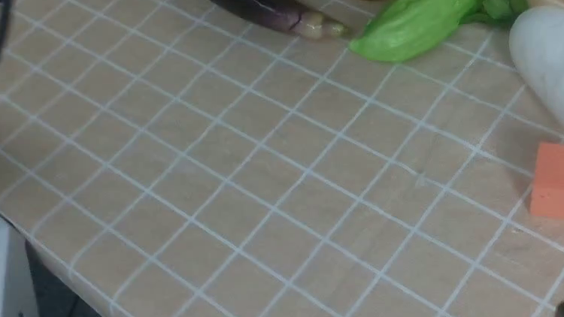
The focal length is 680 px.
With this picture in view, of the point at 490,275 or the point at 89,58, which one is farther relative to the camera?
the point at 89,58

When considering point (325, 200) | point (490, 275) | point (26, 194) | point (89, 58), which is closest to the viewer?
point (490, 275)

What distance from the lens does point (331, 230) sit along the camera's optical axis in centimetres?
47.3

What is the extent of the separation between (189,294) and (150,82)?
8.42 inches

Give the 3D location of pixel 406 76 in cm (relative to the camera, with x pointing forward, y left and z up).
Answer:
(53.9, -9.9, 6.6)

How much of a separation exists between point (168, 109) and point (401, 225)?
228mm

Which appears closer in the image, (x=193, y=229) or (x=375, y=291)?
(x=375, y=291)

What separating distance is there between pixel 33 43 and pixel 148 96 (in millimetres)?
153

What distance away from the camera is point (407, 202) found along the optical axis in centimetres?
47.2

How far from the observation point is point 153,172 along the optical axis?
1.781ft

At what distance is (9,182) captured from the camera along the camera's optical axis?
22.53 inches

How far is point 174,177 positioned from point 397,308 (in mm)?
206

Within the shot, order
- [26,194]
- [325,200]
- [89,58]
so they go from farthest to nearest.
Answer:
[89,58] → [26,194] → [325,200]

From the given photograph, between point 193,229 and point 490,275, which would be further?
point 193,229

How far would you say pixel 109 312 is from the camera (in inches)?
19.41

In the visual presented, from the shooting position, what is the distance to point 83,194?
1.793ft

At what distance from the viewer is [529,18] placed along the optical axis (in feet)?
1.580

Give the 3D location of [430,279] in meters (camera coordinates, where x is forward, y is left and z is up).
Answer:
(0.435, -0.096, -0.079)

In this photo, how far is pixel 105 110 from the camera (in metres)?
0.597

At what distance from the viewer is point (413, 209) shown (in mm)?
467

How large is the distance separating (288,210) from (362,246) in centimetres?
6.3

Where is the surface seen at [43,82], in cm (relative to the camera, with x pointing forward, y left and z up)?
(63.6, 21.0, 6.7)

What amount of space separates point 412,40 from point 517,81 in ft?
0.282
